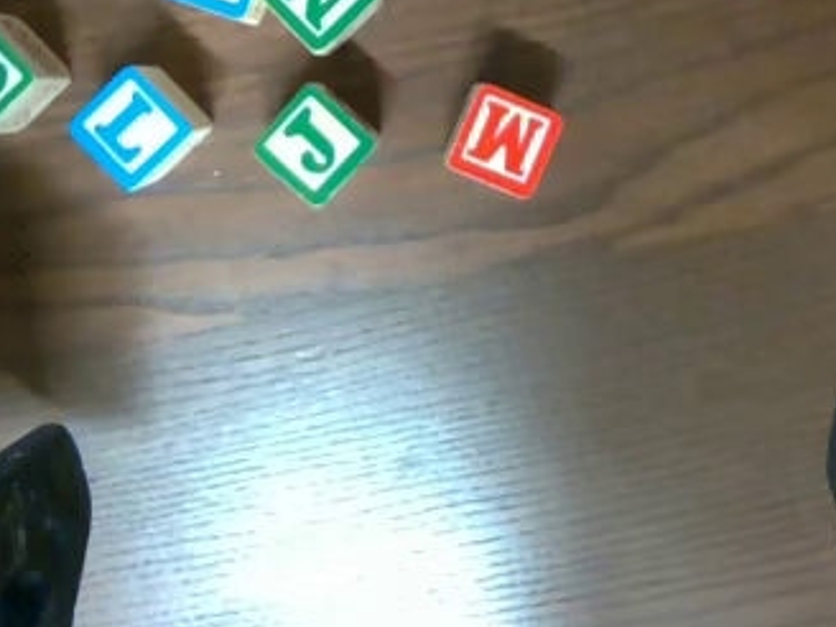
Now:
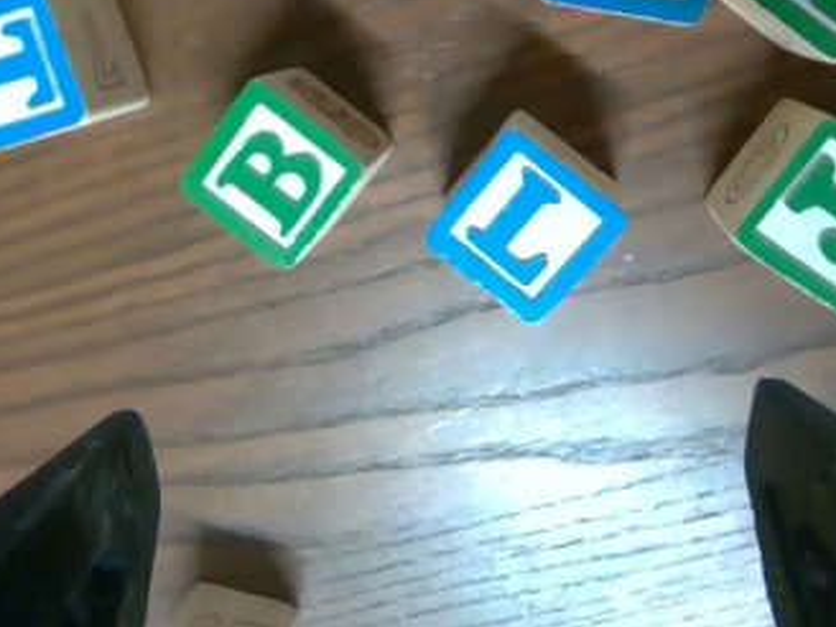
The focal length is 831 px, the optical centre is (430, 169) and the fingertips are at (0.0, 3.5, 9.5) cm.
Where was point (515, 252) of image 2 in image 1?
[122, 143]
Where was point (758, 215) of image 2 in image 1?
[266, 137]
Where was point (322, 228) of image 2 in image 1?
[3, 111]
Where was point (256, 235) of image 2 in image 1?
out of view
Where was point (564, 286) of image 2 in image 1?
[150, 169]
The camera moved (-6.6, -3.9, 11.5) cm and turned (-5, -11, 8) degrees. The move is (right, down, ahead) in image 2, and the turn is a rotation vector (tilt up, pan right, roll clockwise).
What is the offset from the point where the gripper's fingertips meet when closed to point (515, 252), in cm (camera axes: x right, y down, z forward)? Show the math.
In image 1: (122, 143)
Lens distortion: small
Without the rotation = (122, 143) rotated by (5, 11, -8) degrees = (287, 104)
Disparity in x = 287 - 515 = -228 px
Pixels from centre = 287 - 430 = -143 px
Depth = (focal length · move right - pixels from centre · move ahead) / disparity = (831 · (-6.6) - (-143) · 11.5) / (-228) = (-5484.6 - (-1644.5)) / (-228) = -3840.1 / (-228) = 16.8 cm
Right of the camera = (x - centre x) · depth / focal length = (515 - 430) · 16.8 / 831 = 1.7 cm
Down from the camera = (y - centre y) · depth / focal length = (252 - 169) · 16.8 / 831 = 1.7 cm
Offset = (right, down, depth) - fingertips = (1.7, 1.7, 16.8) - (0.0, 3.5, 9.5) = (1.7, -1.8, 7.3) cm
Between the fingers? no
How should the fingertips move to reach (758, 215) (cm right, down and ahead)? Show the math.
In image 1: (266, 137)
Lens distortion: small
Without the rotation = (266, 137) rotated by (5, 11, -8) degrees = (419, 77)
Disparity in x = 419 - 758 = -339 px
Pixels from centre = 419 - 430 = -11 px
Depth = (focal length · move right - pixels from centre · move ahead) / disparity = (831 · (-6.6) - (-11) · 11.5) / (-339) = (-5484.6 - (-126.5)) / (-339) = -5358.1 / (-339) = 15.8 cm
Right of the camera = (x - centre x) · depth / focal length = (758 - 430) · 15.8 / 831 = 6.2 cm
Down from the camera = (y - centre y) · depth / focal length = (215 - 169) · 15.8 / 831 = 0.9 cm
Offset = (right, down, depth) - fingertips = (6.2, 0.9, 15.8) - (0.0, 3.5, 9.5) = (6.2, -2.6, 6.3) cm
Between the fingers? no
